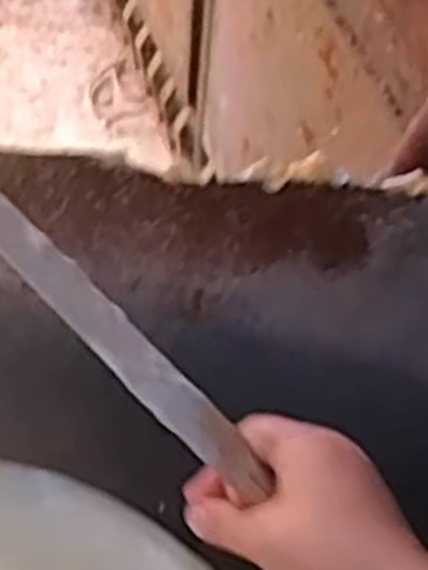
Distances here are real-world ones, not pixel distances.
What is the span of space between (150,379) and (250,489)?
0.068 metres

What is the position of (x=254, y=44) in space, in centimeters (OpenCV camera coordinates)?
(4.6, -28.1, 127.5)

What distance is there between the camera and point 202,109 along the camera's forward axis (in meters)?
1.556

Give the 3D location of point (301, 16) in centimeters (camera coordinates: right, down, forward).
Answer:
(8.8, -27.6, 112.9)

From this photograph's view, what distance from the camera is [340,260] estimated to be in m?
0.580

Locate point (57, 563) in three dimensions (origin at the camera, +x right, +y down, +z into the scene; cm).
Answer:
(-8.1, 14.5, 51.6)

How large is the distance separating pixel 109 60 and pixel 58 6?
189 mm

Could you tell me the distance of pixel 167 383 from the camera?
459 mm

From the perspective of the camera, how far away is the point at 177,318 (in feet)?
2.182

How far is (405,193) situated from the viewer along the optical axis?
1.690 feet

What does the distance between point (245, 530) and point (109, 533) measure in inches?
4.56

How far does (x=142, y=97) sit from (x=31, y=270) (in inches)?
61.36

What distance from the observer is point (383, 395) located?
0.687 metres

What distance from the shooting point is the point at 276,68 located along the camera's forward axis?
3.997 feet

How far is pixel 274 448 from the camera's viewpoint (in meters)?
0.456

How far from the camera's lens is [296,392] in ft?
2.284
